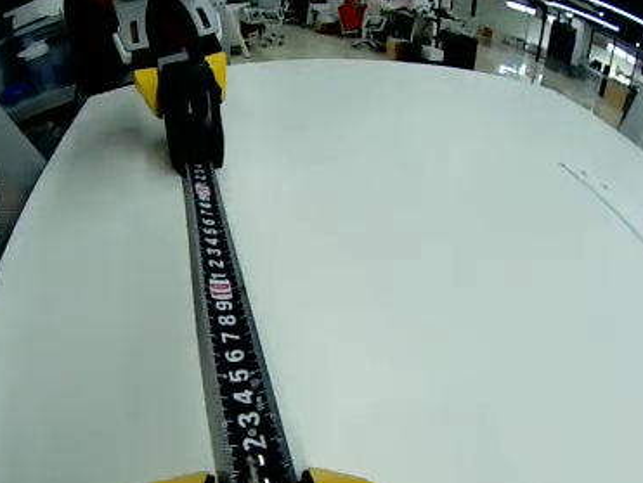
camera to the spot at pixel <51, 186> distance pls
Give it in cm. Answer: 27.3 cm or so.
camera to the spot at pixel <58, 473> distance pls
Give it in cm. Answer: 9.9 cm or so.
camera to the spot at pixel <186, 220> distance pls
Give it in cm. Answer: 23.2 cm or so.
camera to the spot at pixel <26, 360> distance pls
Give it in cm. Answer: 13.8 cm or so.
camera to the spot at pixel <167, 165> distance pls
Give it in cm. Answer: 29.3 cm or so.
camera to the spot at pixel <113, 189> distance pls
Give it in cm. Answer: 26.4 cm or so.
